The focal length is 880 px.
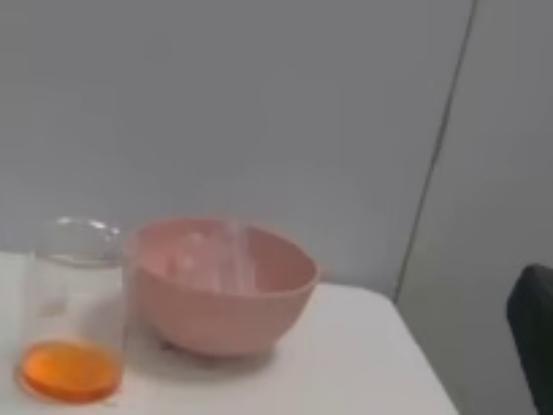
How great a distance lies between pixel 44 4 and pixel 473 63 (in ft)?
1.18

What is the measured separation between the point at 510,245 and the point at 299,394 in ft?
1.04

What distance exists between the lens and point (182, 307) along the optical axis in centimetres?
61.4

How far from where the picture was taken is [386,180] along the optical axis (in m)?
0.82

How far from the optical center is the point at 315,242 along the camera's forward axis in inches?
32.74

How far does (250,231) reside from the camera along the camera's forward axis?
29.02 inches

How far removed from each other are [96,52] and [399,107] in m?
0.26

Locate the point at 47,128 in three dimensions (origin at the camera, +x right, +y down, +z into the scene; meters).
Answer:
(-0.198, -0.069, 0.752)

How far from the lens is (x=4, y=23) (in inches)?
28.26

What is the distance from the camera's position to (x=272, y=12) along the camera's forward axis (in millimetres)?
753

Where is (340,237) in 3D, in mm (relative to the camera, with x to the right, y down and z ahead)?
(55, 29, 833)

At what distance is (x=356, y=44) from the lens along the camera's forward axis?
77.5cm

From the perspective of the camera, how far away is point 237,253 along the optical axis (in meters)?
0.73

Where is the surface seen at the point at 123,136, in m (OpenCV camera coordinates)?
(-0.134, -0.061, 0.766)

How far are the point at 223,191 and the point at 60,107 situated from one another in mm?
161

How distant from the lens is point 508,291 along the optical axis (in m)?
0.89
